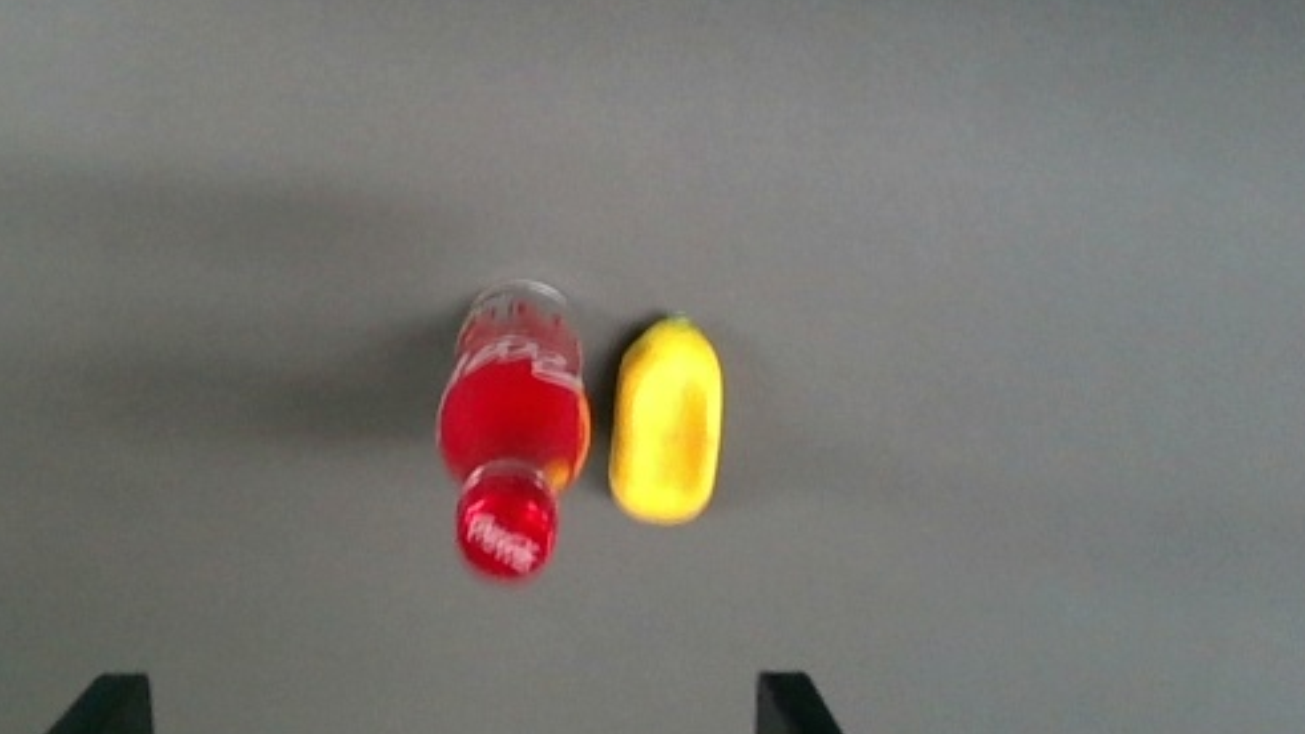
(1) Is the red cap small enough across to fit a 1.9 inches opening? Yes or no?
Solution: yes
